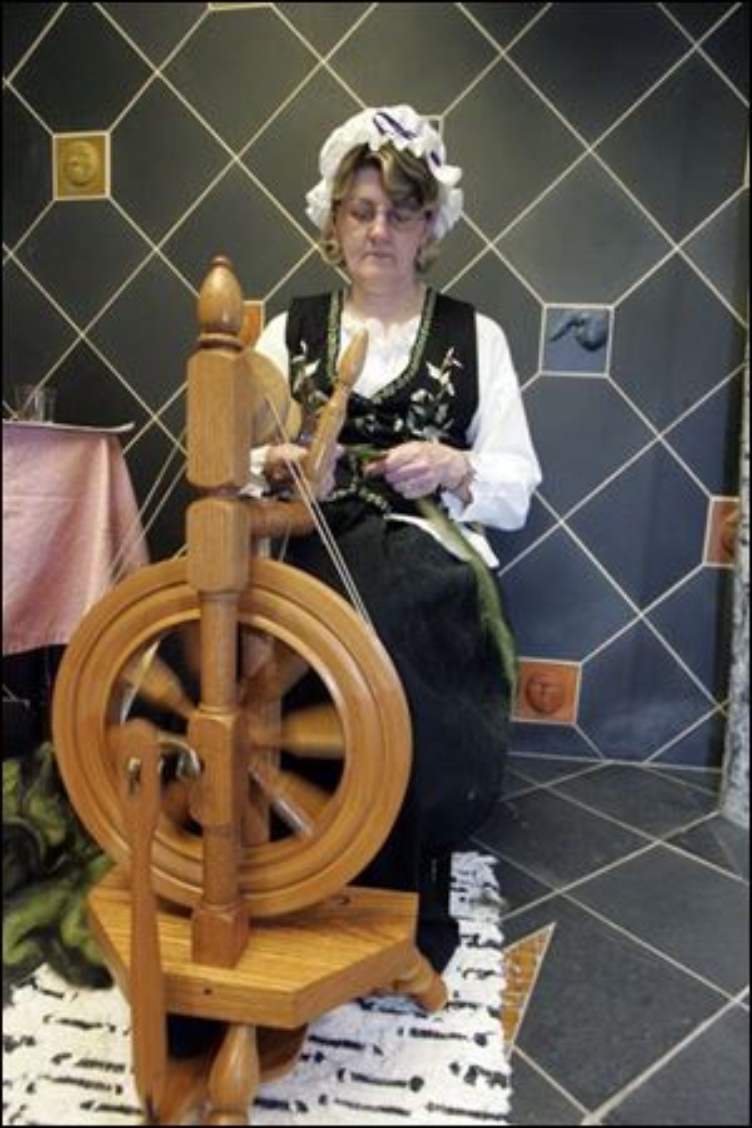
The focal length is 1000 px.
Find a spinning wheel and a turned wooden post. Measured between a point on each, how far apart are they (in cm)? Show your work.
Spinning wheel: at (269, 730), depth ≈ 121.3 cm
Turned wooden post: at (219, 600), depth ≈ 112.9 cm
Offset across the image ≈ 16.8 cm
Depth offset = 121.3 − 112.9 = 8.4 cm
Straight-line distance = √(offset across the image² + depth offset²) = √(16.8² + 8.4²) = 18.8 cm
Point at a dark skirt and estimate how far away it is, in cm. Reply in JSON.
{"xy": [427, 675], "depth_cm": 136.8}
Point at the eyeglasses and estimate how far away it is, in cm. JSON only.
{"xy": [389, 214], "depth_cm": 163.9}
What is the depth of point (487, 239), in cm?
215.1
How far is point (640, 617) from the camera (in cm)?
222.6
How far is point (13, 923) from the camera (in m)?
0.912
